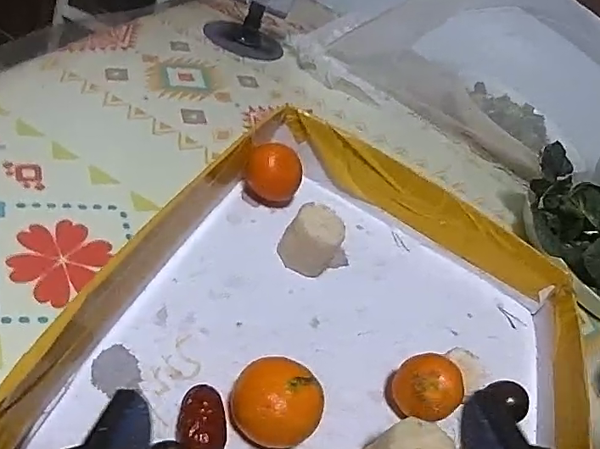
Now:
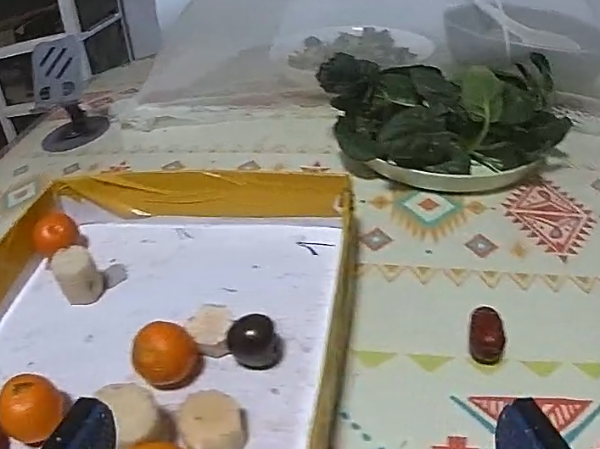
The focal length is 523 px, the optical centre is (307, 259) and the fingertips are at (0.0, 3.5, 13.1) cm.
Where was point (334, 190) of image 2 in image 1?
[550, 278]
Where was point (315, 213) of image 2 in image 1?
[518, 286]
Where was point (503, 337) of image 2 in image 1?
out of view
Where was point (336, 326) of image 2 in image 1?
[556, 419]
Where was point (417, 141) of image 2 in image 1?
out of view
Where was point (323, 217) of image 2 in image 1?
[521, 293]
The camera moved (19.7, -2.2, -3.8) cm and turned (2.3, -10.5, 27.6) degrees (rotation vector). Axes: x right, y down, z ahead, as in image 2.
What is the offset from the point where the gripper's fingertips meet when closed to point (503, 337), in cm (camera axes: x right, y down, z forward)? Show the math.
In image 1: out of view, so can't triangulate
Depth by eye: about 25.3 cm
Right of the camera: about 10.1 cm
Down from the camera: about 4.0 cm
From the fingertips = (right, down, depth) - fingertips = (10.1, 4.0, 25.3) - (0.0, 3.5, 13.1) = (10.1, 0.5, 12.2) cm
Would the fingertips close on that exact spot? no
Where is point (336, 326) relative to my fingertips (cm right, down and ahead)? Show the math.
In image 1: (556, 419)
Lens distortion: too large to triangulate
Depth by eye: about 25.0 cm
Right of the camera = (x - centre x) * depth / focal length = (336 - 307) * 25.0 / 523 = 1.4 cm
Down from the camera = (y - centre y) * depth / focal length = (326 - 259) * 25.0 / 523 = 3.2 cm
From the fingertips = (right, down, depth) - fingertips = (1.4, 3.2, 25.0) - (0.0, 3.5, 13.1) = (1.4, -0.3, 11.9) cm
Would the fingertips close on that exact spot? no
